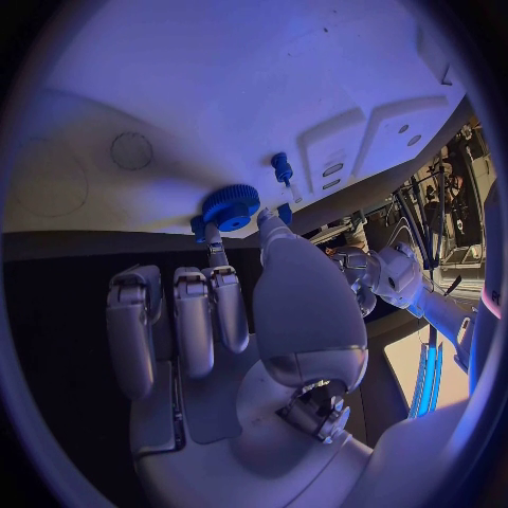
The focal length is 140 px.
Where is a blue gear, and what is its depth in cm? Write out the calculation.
Position in the image: (232, 209)
Endpoints: (203, 215), (260, 201)
Apparent span = sqrt((260 - 203)^2 + (215 - 201)^2) = 59 px
True span ≈ 5.5 cm
Distance from the camera = focal length * true span / apparent span = 140 * 5.5 / 59 = 13.1 cm
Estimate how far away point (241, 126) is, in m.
0.067
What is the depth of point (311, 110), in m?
0.065
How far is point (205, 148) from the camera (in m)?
0.073
